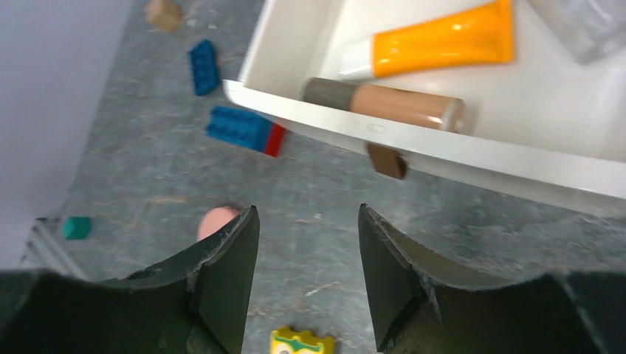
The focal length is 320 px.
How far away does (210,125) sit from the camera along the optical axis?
30.2 cm

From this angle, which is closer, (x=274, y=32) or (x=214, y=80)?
(x=274, y=32)

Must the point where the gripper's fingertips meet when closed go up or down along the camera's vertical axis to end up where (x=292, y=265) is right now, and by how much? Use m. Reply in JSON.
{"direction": "down", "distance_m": 0.060}

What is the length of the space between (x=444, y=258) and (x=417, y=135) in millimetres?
88

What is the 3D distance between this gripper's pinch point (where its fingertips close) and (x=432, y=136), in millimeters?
73

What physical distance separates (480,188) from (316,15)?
0.191m

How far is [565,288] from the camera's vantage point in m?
0.033

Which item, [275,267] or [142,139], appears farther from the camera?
[142,139]

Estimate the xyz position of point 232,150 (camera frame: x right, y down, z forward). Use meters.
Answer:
(-0.085, -0.029, 0.341)

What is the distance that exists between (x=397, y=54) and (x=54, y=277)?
234 millimetres

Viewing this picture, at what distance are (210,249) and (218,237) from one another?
0.011 meters

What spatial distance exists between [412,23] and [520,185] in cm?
14.5

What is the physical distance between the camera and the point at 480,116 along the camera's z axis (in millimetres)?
212

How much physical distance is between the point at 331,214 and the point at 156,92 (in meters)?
0.322

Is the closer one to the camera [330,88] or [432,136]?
[432,136]

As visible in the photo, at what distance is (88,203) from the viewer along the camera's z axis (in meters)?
0.486

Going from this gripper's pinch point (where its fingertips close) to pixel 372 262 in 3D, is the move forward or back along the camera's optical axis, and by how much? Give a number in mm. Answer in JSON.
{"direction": "back", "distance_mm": 34}

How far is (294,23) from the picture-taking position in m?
0.255

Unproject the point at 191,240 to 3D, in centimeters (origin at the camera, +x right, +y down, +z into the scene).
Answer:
(-13.2, 6.9, 35.1)

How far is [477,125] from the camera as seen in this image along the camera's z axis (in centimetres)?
21.2

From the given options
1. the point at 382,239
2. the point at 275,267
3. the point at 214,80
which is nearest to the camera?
the point at 382,239

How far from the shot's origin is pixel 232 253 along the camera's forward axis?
0.100 meters

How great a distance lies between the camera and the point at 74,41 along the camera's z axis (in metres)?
0.529

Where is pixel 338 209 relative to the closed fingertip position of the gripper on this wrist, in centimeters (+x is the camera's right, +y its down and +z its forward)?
(2.4, 1.0, 11.5)

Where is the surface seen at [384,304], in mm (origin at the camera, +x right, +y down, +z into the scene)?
(23, 40, 99)

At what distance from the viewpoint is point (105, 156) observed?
0.483m

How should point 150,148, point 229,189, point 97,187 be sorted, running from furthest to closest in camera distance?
point 97,187 → point 150,148 → point 229,189
